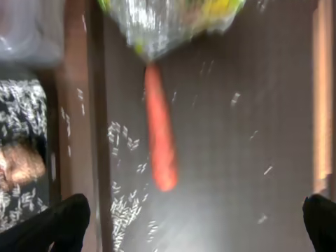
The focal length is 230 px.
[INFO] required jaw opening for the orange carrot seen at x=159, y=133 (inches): 1
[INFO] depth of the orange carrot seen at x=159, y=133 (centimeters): 24
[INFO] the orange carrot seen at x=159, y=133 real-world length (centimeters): 14
